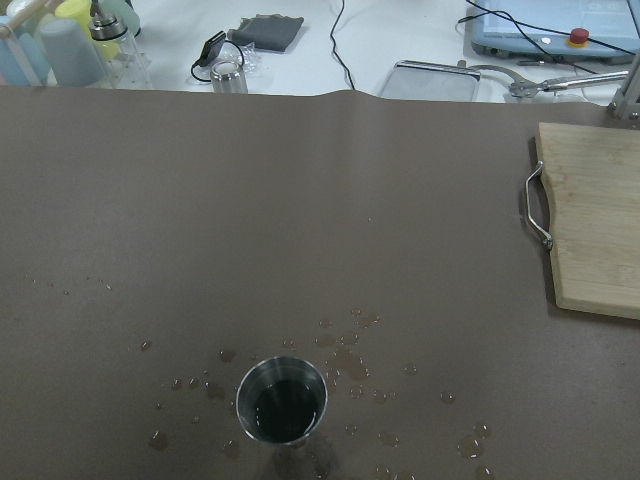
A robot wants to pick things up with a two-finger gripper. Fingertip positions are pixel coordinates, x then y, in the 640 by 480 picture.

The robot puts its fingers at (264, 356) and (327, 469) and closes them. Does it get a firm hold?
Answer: Yes

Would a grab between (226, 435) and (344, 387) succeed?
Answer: Yes

